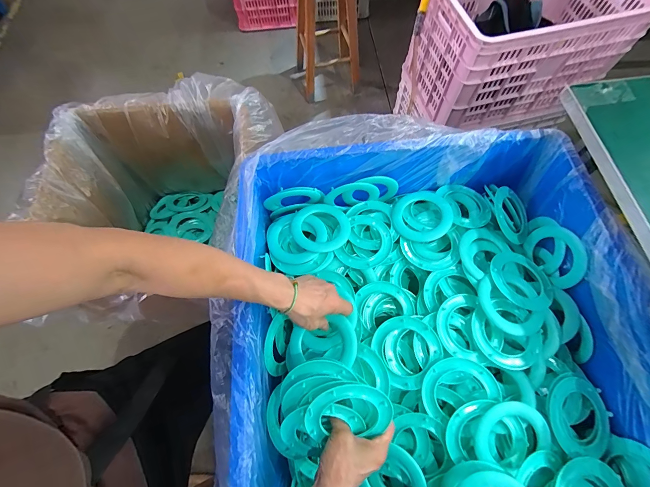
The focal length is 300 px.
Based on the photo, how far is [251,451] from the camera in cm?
34.6

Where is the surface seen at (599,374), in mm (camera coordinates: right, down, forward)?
(420, 201, 460)

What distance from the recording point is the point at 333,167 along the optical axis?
52.3 cm

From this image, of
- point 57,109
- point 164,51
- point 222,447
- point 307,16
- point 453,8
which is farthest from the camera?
point 164,51

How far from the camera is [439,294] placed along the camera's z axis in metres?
0.530

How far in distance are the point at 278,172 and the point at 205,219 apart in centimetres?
39.3

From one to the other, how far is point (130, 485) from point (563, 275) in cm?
67.1

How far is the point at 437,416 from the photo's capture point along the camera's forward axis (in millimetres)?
444

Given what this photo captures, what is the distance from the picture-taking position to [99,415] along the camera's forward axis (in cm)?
35.9

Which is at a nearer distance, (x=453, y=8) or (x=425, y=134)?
(x=425, y=134)

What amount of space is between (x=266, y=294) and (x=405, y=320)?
0.240 metres

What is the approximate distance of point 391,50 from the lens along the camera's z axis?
1.967m

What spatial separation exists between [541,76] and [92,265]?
43.58 inches

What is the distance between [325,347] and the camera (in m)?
0.469

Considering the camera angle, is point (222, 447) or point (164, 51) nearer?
point (222, 447)

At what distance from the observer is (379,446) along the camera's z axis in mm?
373

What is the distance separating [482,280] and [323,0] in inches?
65.87

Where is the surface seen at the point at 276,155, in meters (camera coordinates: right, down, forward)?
(-0.078, -0.143, 0.490)

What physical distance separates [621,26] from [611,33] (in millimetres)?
19

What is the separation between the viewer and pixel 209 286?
346mm

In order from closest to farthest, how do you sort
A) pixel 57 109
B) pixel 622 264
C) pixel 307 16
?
pixel 622 264 < pixel 57 109 < pixel 307 16

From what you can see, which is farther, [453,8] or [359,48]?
[359,48]

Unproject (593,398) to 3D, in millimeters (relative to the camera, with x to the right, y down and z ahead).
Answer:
(399, 230, 447)
